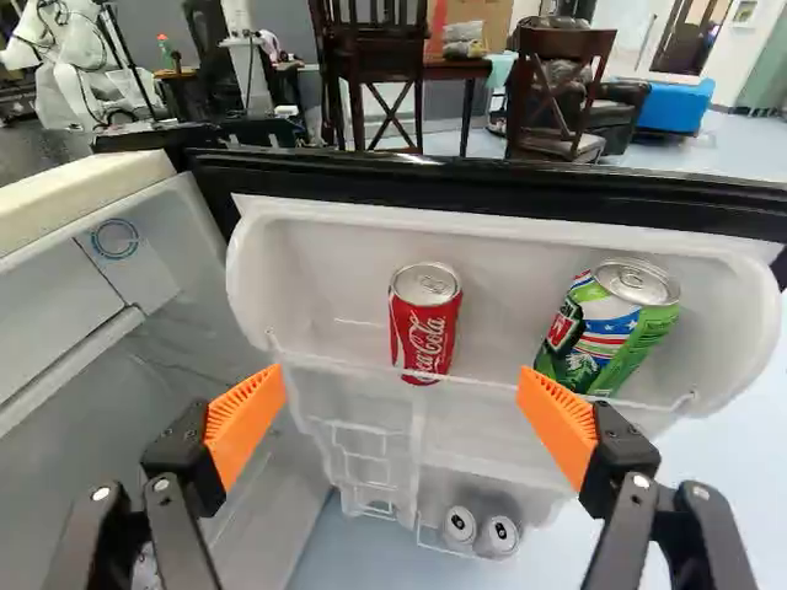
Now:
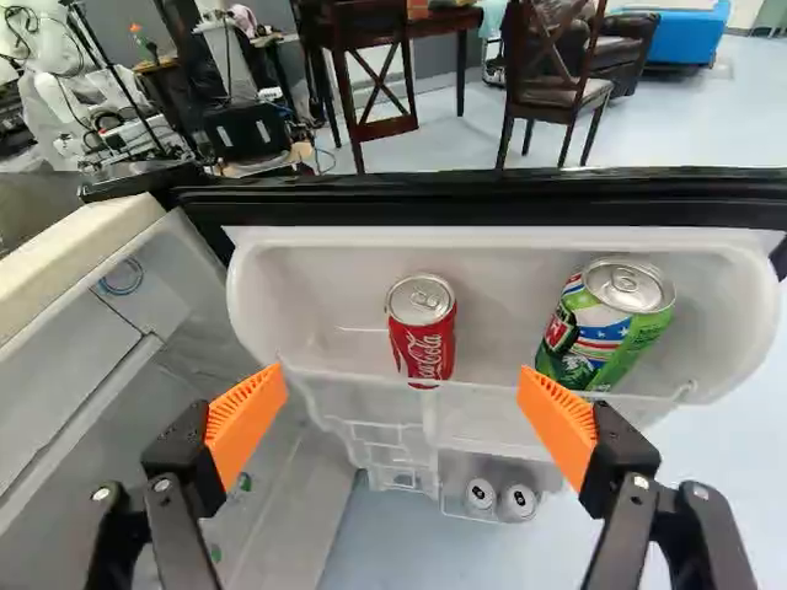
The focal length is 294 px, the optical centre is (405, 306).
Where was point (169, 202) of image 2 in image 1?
[181, 163]
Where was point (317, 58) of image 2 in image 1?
[334, 88]
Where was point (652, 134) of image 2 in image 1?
hidden
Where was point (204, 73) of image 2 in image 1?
[224, 86]
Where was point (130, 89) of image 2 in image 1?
[149, 90]
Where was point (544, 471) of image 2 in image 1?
[527, 501]
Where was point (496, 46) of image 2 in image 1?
[500, 99]
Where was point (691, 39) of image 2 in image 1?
[678, 110]
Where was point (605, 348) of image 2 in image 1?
[611, 343]
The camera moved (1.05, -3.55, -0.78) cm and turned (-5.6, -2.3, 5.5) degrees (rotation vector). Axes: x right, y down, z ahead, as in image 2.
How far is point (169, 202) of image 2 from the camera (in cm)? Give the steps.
In image 1: (181, 163)
Lens distortion: small
With the camera's turn undone = (181, 163) rotated by (5.6, 2.3, -5.5) degrees = (174, 153)
Shift in y = 153 - 202 = -49 px
Pixels from centre = 153 - 306 = -153 px
Depth = (focal length × move down - pixels from centre × move ahead) / shift = (294 × (-3.55) - (-153) × (-0.78)) / (-49) = (-1043.7 - 119.34) / (-49) = -1163.04 / (-49) = 23.7 cm
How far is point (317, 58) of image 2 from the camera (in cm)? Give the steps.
In image 1: (334, 88)
Lens distortion: small
With the camera's turn undone = (334, 88) rotated by (5.6, 2.3, -5.5) degrees = (318, 51)
Shift in y = 51 - 58 = -7 px, too small to triangulate
Estimated depth ≈ 191.1 cm
